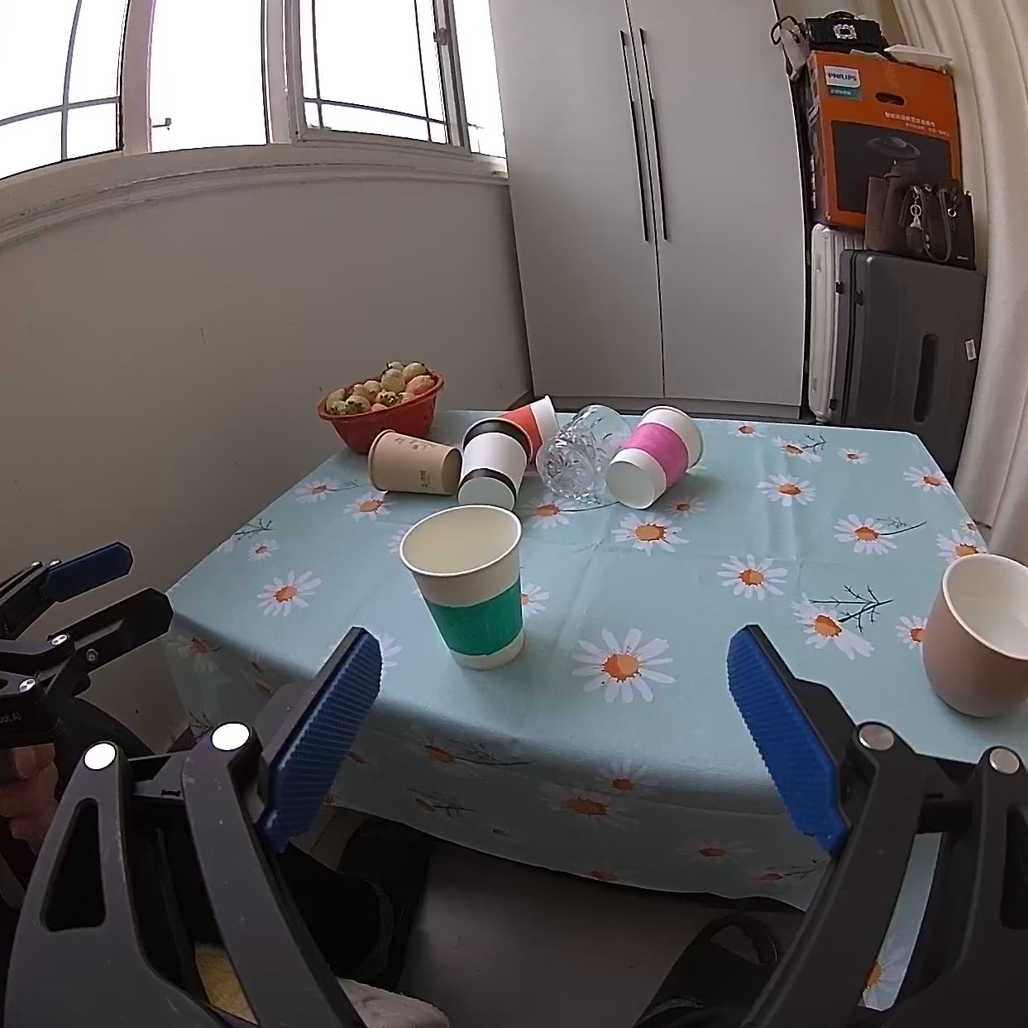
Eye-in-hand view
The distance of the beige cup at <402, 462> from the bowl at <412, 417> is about 0.144 m.
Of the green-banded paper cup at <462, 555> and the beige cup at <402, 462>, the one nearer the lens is the green-banded paper cup.
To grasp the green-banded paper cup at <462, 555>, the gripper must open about 0.059 m.
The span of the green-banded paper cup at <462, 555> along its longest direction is 0.105 m.
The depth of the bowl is 0.645 m.
